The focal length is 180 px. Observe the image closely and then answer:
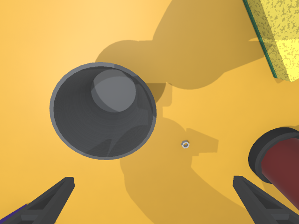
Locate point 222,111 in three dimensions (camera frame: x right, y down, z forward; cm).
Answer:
(10.0, -0.1, 25.2)

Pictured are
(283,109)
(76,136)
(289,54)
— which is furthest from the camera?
(283,109)

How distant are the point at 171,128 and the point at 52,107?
0.155m

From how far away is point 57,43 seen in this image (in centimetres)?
20.4

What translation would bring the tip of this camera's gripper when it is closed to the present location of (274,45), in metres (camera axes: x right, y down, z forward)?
(0.136, -0.109, 0.111)

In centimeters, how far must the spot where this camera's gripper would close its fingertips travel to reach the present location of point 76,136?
10.3

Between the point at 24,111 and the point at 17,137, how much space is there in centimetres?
3.9

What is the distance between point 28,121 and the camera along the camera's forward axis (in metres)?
0.233

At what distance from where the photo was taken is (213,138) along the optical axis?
26.6 centimetres

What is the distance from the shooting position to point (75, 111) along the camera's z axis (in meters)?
0.181

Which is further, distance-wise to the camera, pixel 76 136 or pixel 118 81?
pixel 118 81

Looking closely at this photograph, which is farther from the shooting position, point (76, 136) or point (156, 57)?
point (156, 57)

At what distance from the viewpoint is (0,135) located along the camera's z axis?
236mm

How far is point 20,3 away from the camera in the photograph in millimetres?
188

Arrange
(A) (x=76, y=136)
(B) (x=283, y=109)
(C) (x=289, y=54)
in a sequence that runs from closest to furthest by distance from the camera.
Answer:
(A) (x=76, y=136) < (C) (x=289, y=54) < (B) (x=283, y=109)

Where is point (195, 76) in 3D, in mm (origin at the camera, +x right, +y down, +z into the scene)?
(58, -45, 232)

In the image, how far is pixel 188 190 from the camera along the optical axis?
0.296 metres

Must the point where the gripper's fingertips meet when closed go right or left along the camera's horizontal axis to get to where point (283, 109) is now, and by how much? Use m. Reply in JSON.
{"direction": "right", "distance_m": 0.188}

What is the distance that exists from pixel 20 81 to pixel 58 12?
91 mm

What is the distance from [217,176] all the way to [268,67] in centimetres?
17.5

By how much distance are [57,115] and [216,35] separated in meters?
0.192

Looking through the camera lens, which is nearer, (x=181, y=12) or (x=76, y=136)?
(x=76, y=136)

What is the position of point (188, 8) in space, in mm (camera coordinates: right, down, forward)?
(43, -115, 204)

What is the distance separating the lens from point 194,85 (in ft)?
0.772

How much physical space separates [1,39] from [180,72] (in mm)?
202

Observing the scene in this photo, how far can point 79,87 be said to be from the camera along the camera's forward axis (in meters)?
0.184
